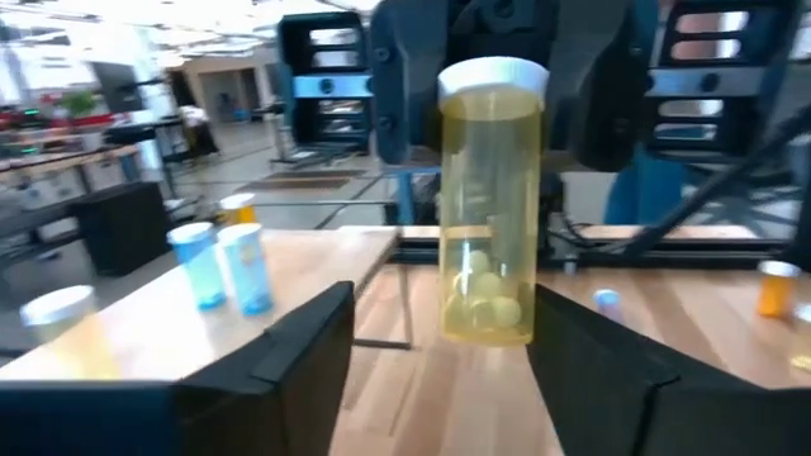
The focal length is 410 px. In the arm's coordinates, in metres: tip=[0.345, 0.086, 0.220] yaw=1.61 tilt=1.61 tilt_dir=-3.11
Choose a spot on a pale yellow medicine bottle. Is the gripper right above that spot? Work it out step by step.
Pale yellow medicine bottle: pixel (492, 202)
Spot straight below the gripper: (446, 302)
Gap right in the picture ≈ 0.014 m
Gap up in the picture ≈ 0.001 m
Picture right, in the arm's axes = (cos(yaw), sin(yaw)) = (cos(1.61), sin(1.61)) = (-0.039, 0.999)
Picture up, in the arm's axes = (-sin(yaw), cos(yaw)) = (-0.999, -0.039)
Move = gap right × picture right + gap up × picture up = 0.014 × (-0.039, 0.999) + 0.001 × (-0.999, -0.039) = (-0.002, 0.014) m
Target = tip + move = (0.345, 0.086) + (-0.002, 0.014) = (0.343, 0.100) m
Distance to move = √((-0.002)² + 0.014²) = 0.014 m
Lined up (within 0.02 m)? 0.014 < 0.02, so yes
